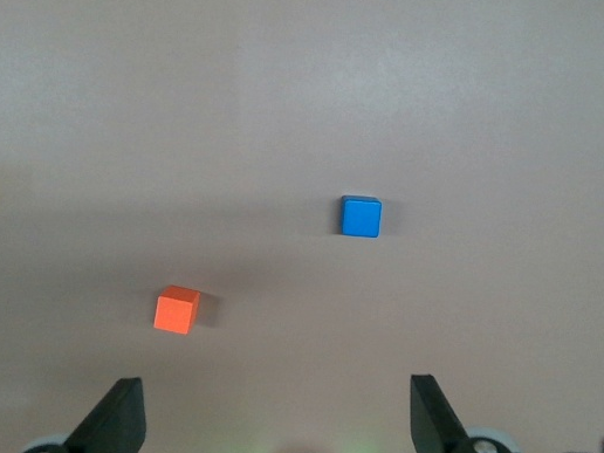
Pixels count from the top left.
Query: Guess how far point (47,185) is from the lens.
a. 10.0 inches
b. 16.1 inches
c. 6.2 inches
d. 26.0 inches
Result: d.
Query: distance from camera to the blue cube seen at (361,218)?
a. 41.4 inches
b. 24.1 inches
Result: b.
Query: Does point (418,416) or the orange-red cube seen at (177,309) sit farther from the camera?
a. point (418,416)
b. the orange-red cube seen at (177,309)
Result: b.
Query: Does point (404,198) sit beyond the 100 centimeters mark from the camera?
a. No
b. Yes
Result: a.
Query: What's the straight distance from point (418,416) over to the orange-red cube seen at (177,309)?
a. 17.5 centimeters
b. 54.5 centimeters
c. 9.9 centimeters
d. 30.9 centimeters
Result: b.
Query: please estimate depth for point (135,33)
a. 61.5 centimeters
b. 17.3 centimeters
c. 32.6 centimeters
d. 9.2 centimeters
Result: a.
